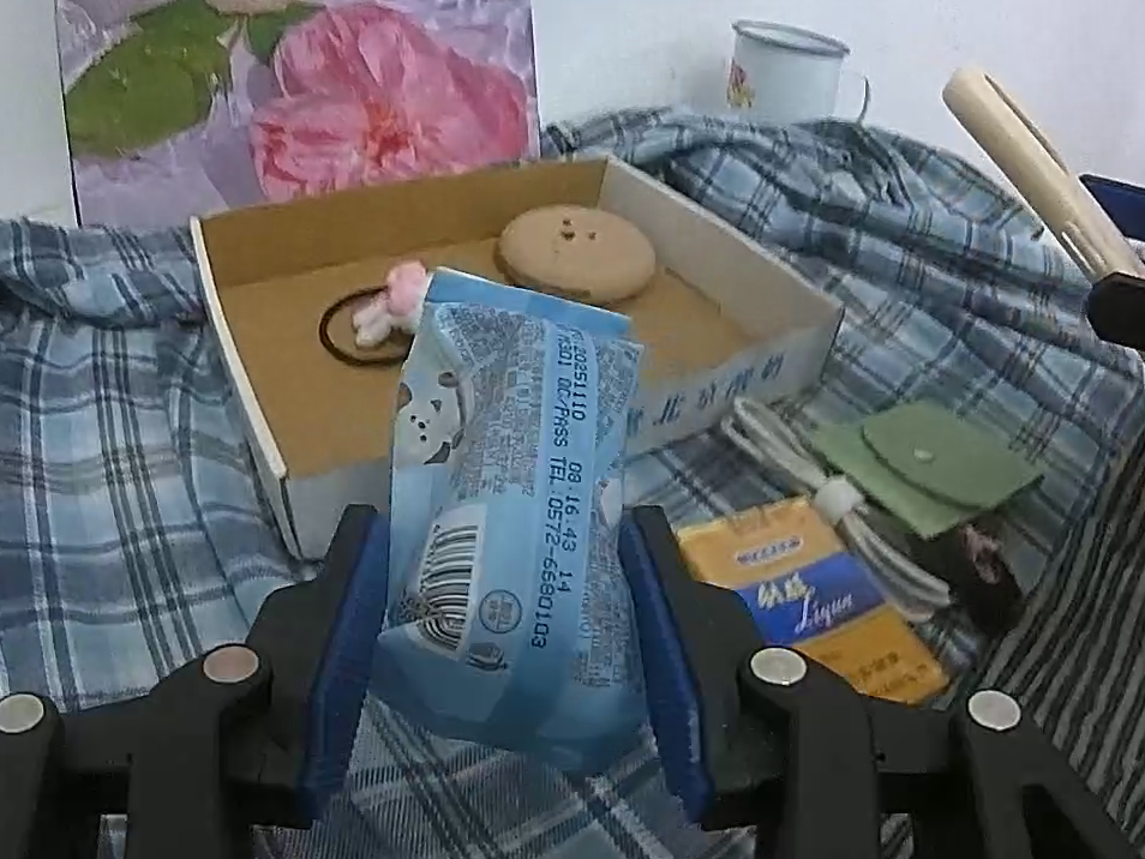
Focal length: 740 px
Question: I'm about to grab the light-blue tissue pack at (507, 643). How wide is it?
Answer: Around 0.035 m, I'd say.

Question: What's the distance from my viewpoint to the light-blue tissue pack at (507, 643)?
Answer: That's 0.091 m.

